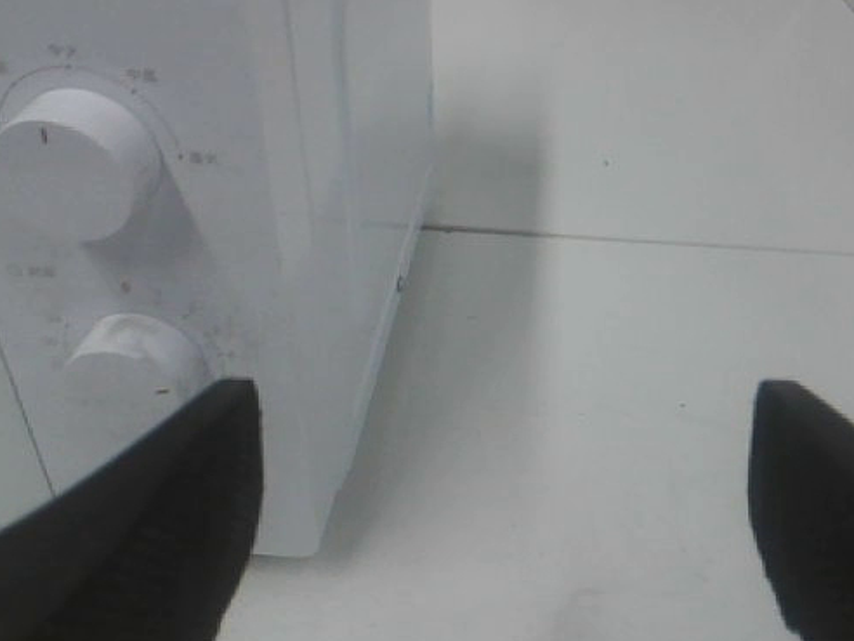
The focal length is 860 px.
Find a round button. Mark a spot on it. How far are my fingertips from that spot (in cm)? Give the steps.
Where the fingertips would meet: pixel (510, 437), depth: about 12.0 cm
Round button: pixel (75, 164), depth: about 22.0 cm
Ahead = object depth - fingertip depth = 22.0 - 12.0 = 10.0 cm
Right of the fingertips: about -10.9 cm
Down from the fingertips: about -4.3 cm
Total distance = sqrt(ahead^2 + right^2 + down^2) = sqrt(10.0^2 + (-10.9)^2 + (-4.3)^2) = 15.4 cm
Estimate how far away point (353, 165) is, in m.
0.336
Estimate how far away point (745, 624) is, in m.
0.327
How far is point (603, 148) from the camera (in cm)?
65.2
